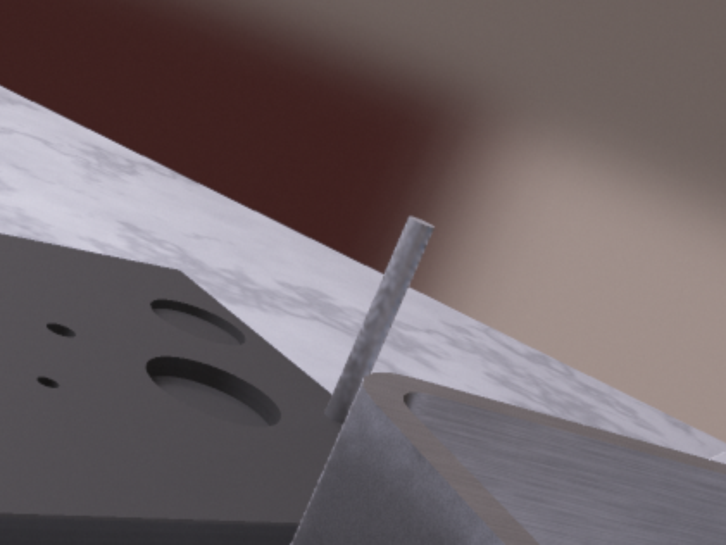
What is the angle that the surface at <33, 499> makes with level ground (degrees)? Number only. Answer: 0
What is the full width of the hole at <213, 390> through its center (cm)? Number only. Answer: 4
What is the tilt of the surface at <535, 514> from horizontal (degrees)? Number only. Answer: 90
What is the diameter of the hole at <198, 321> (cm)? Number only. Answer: 3
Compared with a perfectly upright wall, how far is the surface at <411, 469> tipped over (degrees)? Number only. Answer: 0
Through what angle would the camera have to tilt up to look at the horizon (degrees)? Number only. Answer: 10
